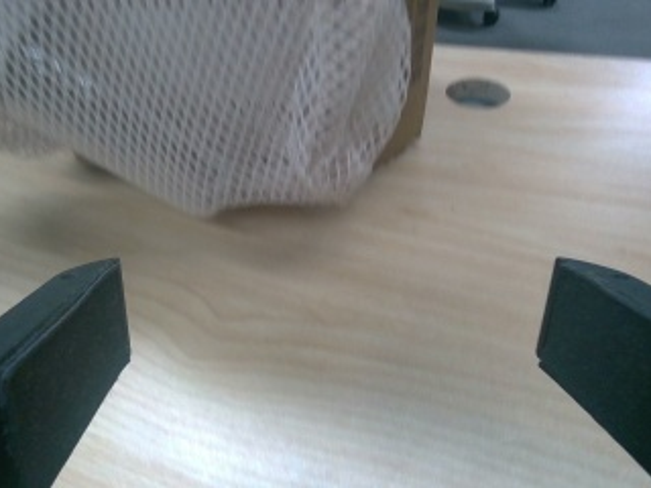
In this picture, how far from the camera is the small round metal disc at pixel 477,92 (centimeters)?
36.8

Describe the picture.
Two dark gripper fingers are spread over a light wood-grain table, with whitish mesh material draped over a brown object at the upper left and a round grey fitting in the tabletop at the upper right.

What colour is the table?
The table is a light, pale wood colour.

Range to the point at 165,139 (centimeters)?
21.1

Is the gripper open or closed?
It is open.

